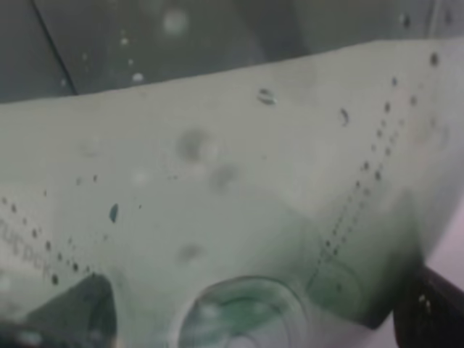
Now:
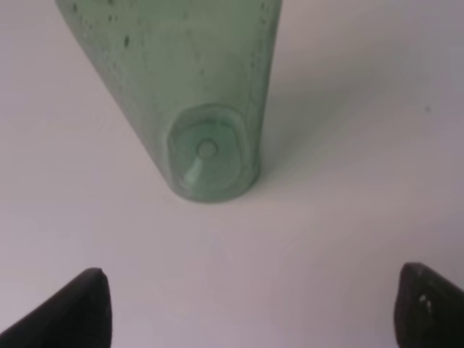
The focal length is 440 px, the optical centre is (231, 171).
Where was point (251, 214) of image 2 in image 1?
out of view
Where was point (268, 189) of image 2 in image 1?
out of view
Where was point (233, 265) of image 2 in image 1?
out of view
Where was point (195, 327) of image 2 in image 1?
out of view
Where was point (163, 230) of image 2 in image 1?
out of view
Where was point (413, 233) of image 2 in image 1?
out of view
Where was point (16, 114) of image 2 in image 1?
out of view
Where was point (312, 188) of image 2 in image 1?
out of view
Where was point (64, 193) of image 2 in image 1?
out of view
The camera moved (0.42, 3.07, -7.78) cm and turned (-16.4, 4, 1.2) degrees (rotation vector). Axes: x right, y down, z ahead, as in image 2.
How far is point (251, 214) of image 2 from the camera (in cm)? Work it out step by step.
Same point in image 1: out of view, so can't triangulate
Depth ≈ 26.0 cm
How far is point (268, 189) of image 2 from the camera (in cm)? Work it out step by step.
Same point in image 1: out of view, so can't triangulate
Depth ≈ 26.5 cm
